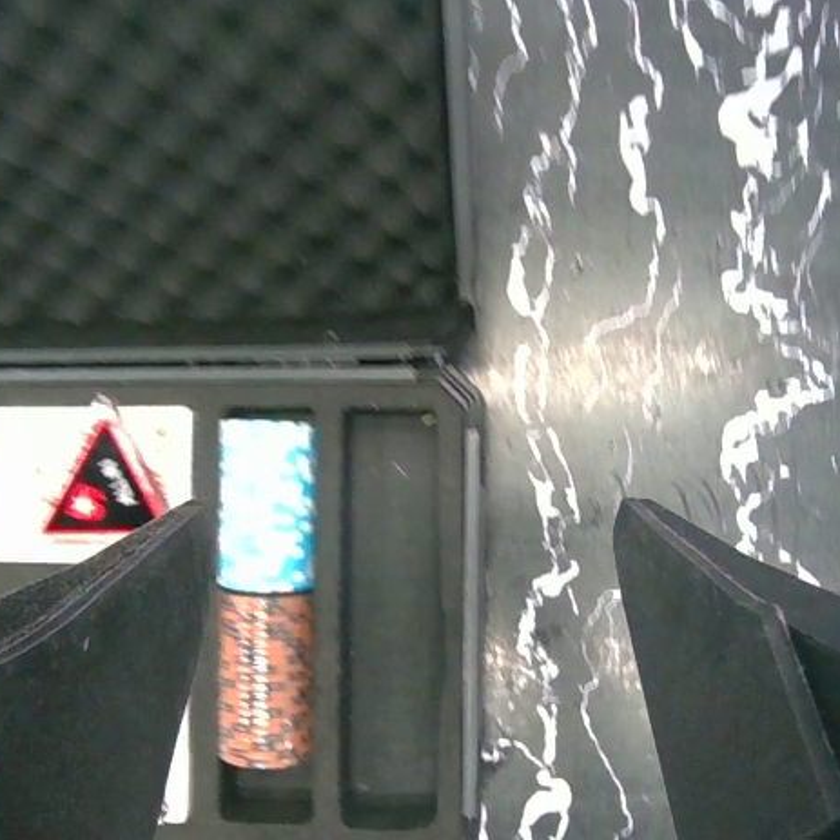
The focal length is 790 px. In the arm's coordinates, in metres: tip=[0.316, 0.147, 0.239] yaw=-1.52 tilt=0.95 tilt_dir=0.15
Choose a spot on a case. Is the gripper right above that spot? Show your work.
Case: at (53, 185)
Where the gripper would land: (475, 486)
Gap right in the image ≈ -0.161 m
Gap up in the image ≈ 0.118 m
Image right, in the arm's axes = (cos(yaw), sin(yaw)) = (cos(-1.52), sin(-1.52)) = (0.051, -0.999)
Image up, in the arm's axes = (-sin(yaw), cos(yaw)) = (0.999, 0.051)
Move = gap right × image right + gap up × image up = -0.161 × (0.051, -0.999) + 0.118 × (0.999, 0.051) = (0.110, 0.167) m
Target = tip + move = (0.316, 0.147) + (0.110, 0.167) = (0.426, 0.314) m
Distance to move = √(0.110² + 0.167²) = 0.200 m
Lined up (within 0.02 m)? 0.200 ≥ 0.02, so no
